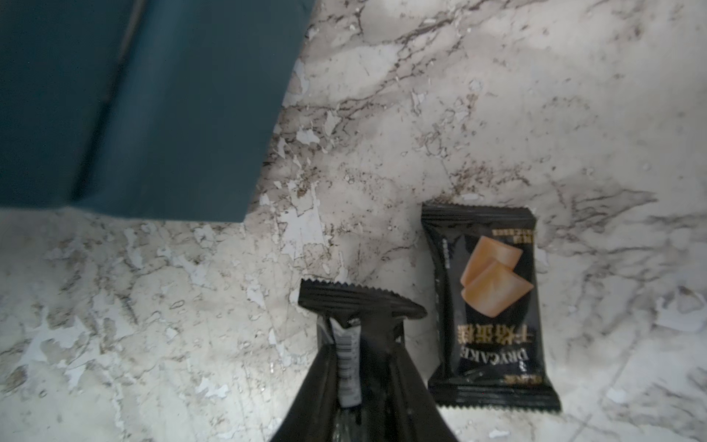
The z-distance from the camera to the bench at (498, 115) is 12.8 cm.
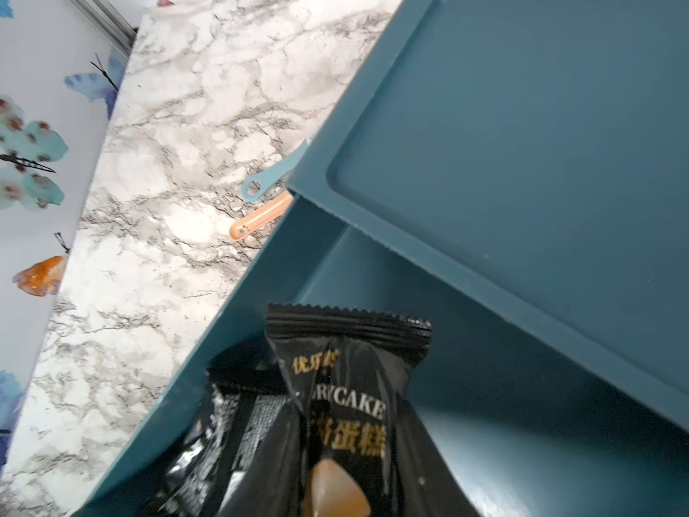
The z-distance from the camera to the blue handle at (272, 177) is 33.8 cm.
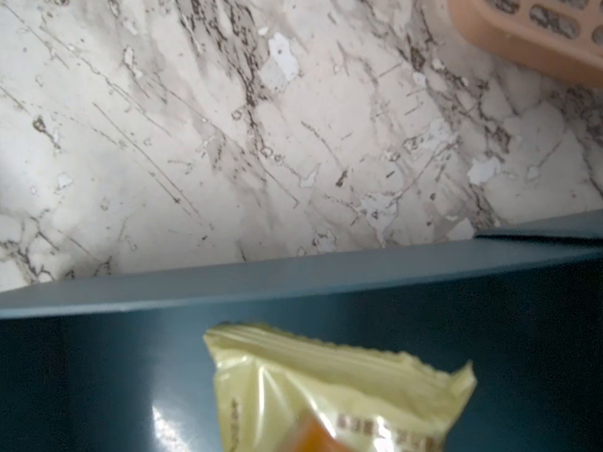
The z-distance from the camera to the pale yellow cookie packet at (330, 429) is 7.1 cm.
